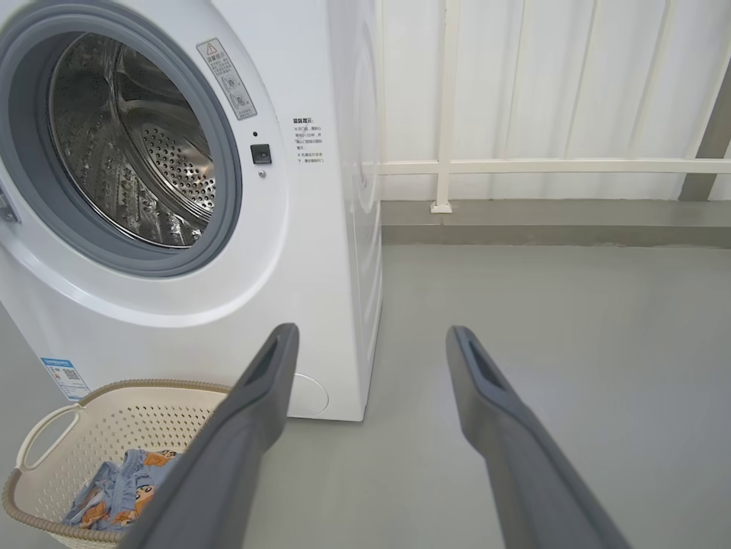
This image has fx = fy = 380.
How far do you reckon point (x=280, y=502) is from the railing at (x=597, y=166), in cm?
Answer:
114 centimetres.
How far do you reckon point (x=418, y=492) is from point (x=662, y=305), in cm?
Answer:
70 centimetres.
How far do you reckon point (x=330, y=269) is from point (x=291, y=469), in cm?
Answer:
32 centimetres.
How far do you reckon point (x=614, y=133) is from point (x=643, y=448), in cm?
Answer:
87 centimetres.
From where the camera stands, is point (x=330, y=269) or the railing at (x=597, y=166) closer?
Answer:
Point (x=330, y=269).
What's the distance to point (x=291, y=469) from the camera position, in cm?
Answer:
56 centimetres.
